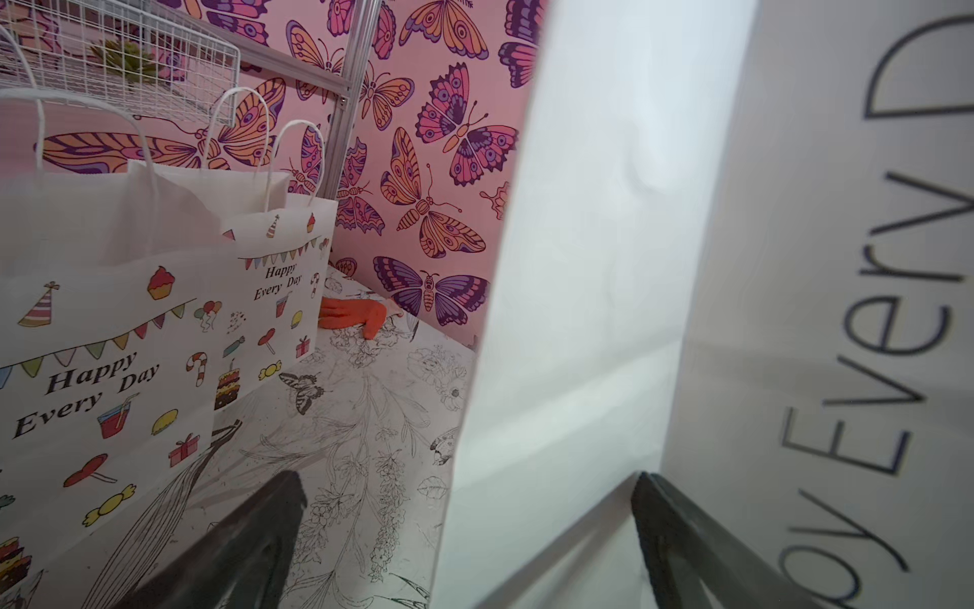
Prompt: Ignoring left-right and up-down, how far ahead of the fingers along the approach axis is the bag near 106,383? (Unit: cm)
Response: Roughly 14.6cm.

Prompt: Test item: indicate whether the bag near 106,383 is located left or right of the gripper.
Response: Left for the bag near 106,383.

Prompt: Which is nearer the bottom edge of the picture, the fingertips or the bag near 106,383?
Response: The fingertips are nearer the bottom of the picture than the bag near 106,383.

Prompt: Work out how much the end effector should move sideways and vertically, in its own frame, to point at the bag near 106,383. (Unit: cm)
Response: Shift 28.2cm to the left and 8.7cm down.

